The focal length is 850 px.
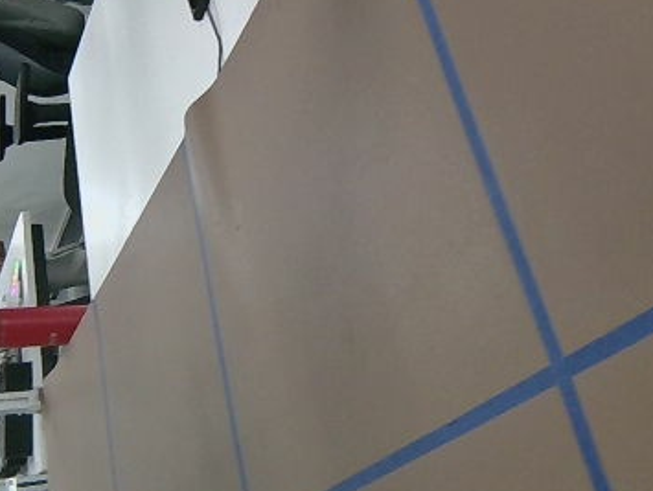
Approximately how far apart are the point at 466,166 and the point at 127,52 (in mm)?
1064

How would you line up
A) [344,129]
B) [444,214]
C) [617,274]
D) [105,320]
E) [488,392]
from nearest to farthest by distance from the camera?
[617,274] → [488,392] → [444,214] → [344,129] → [105,320]

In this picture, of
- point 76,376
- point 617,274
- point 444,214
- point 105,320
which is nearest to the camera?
point 617,274

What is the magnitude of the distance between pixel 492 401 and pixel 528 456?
37 mm

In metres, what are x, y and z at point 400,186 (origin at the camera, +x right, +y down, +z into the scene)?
(0.047, -0.038, 0.539)

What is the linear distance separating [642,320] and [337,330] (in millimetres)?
268

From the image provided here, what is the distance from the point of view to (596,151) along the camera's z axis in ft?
1.31

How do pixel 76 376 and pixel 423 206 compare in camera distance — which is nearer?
pixel 423 206

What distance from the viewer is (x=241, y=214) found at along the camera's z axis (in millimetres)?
753

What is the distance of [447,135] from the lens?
0.50m

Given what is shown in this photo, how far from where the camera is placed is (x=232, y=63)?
77.3 centimetres

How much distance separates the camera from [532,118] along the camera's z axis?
0.44 m

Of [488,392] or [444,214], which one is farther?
[444,214]

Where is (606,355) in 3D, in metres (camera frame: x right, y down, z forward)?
(0.129, 0.051, 0.397)

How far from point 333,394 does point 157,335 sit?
397mm

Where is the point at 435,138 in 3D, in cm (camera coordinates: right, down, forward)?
(6.5, -6.4, 50.8)

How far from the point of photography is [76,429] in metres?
1.28

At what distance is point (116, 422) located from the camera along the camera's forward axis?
1095mm

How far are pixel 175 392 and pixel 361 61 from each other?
18.44 inches

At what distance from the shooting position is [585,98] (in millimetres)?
404

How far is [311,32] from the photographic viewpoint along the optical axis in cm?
63.9

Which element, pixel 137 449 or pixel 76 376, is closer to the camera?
pixel 137 449

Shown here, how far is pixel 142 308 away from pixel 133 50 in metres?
0.56
